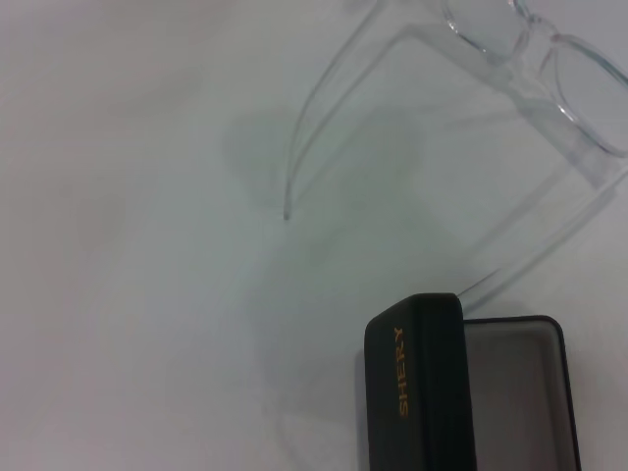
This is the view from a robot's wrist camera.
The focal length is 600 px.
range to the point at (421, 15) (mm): 338
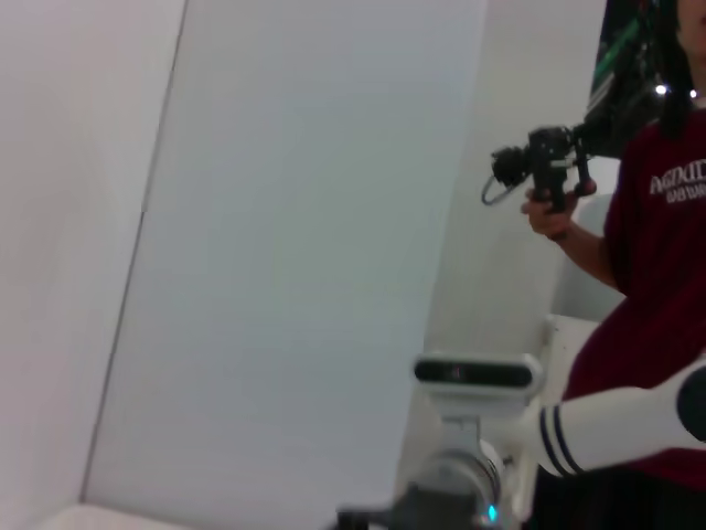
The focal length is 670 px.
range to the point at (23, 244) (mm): 632
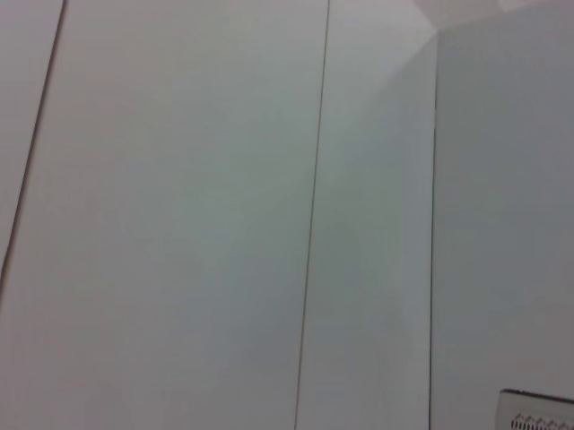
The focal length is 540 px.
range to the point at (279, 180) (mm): 700
